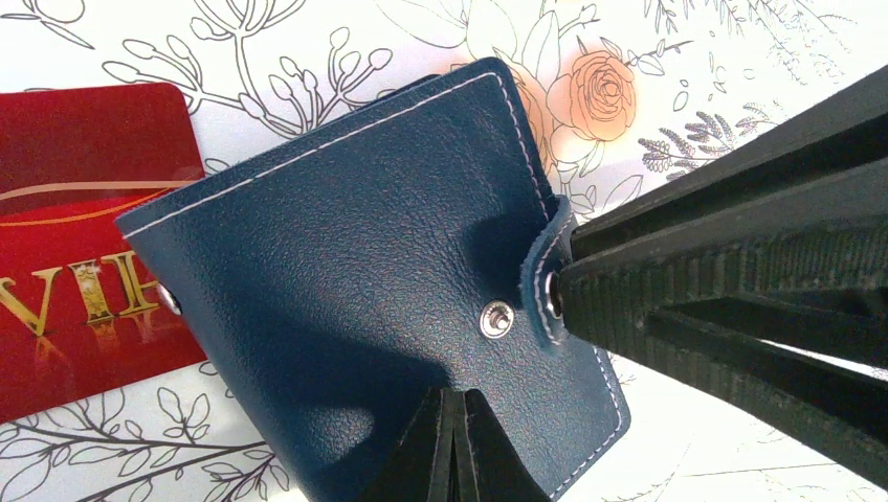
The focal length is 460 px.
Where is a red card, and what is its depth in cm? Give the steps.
Pixel: (96, 143)
Opposite edges: (97, 88), (102, 390)
Size in the image = sqrt((102 - 97)^2 + (390 - 88)^2) = 302 px
Physical size ≈ 5.5 cm
Distance from the camera = focal length * physical size / size in the image = 460 * 5.5 / 302 = 8.4 cm
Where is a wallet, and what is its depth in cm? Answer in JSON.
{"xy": [353, 260], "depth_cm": 8.5}
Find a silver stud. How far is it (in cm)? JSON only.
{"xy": [497, 314], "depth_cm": 10.0}
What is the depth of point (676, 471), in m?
0.158
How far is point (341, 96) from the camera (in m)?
0.100
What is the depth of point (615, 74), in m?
0.134
